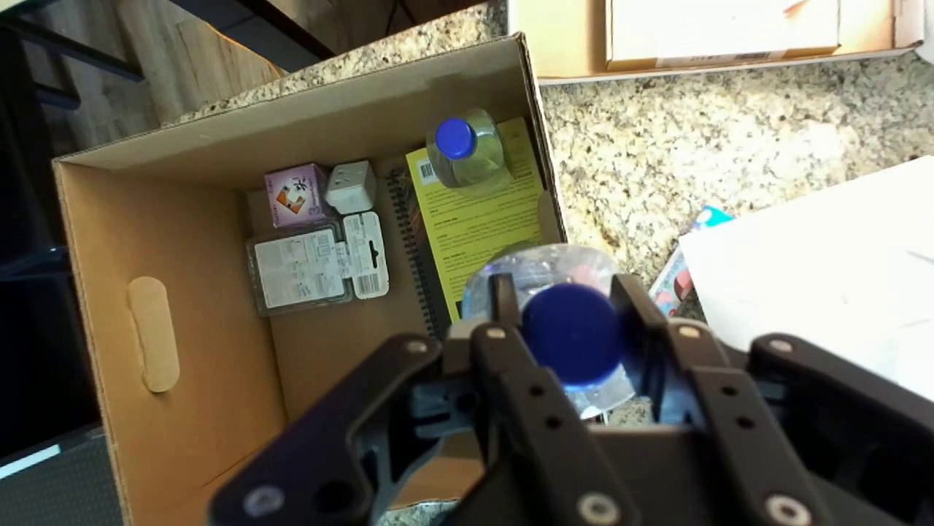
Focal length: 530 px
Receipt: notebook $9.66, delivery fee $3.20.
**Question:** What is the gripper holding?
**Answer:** A clear bottle with a blue cap

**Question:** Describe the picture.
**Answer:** A black gripper is over a granite counter at the edge of an open cardboard box containing a notebook, a clear bottle and small packages.

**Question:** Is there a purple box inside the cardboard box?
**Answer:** Yes, there is.

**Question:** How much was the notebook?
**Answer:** $9.66

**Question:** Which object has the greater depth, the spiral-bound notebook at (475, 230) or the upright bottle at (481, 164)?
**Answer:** Probably the spiral-bound notebook.

